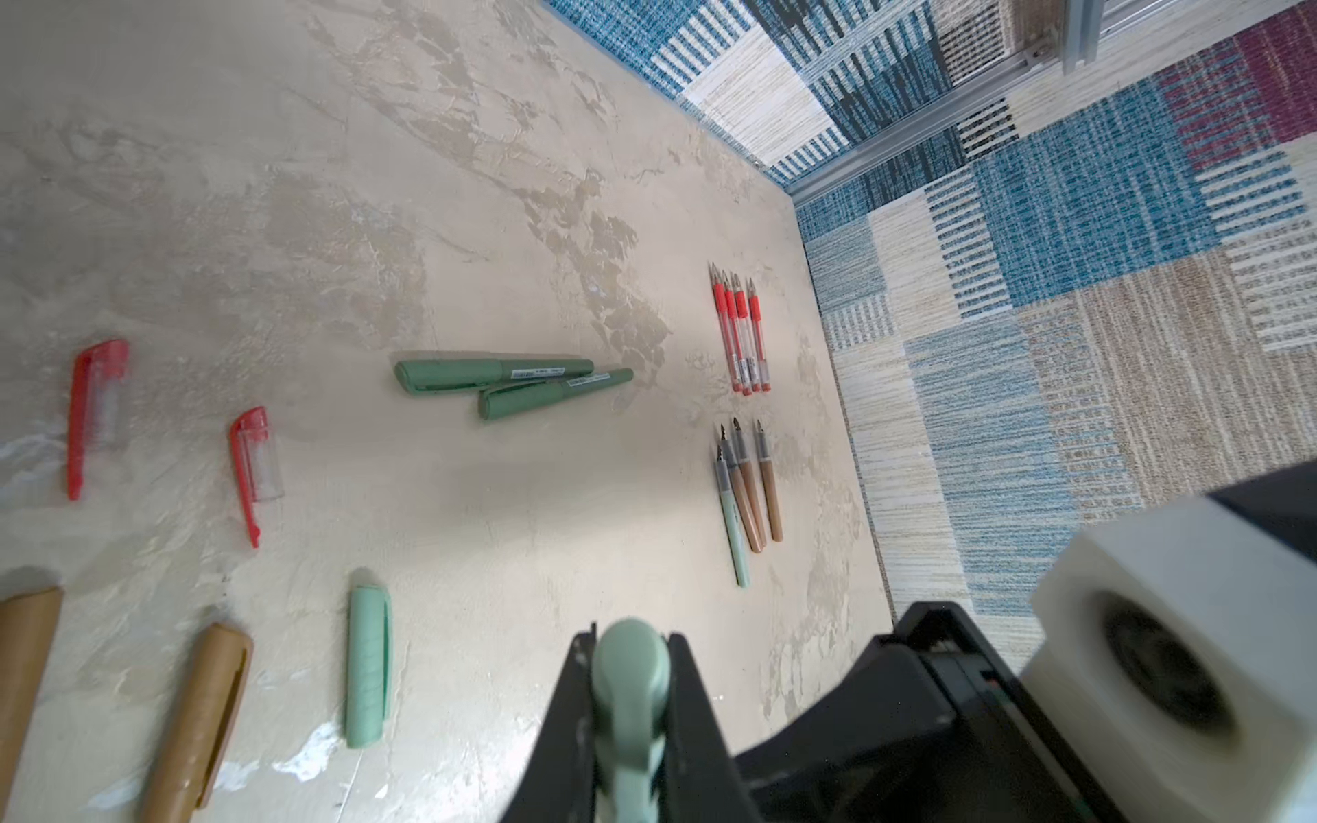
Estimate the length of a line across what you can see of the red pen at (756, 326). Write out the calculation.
True size ≈ 13.8 cm
Endpoints: (750, 279), (766, 391)
Apparent size = √((766 - 750)² + (391 - 279)²) = 113 px
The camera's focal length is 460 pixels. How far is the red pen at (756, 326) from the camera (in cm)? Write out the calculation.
Distance from the camera = focal length · true size / apparent size = 460 · 13.8 / 113 = 56.2 cm
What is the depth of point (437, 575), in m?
0.234
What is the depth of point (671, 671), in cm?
7.9
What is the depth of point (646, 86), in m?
0.516
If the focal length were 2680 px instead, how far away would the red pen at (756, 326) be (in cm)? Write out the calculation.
Distance from the camera = focal length · true size / apparent size = 2680 · 13.8 / 113 = 327.3 cm
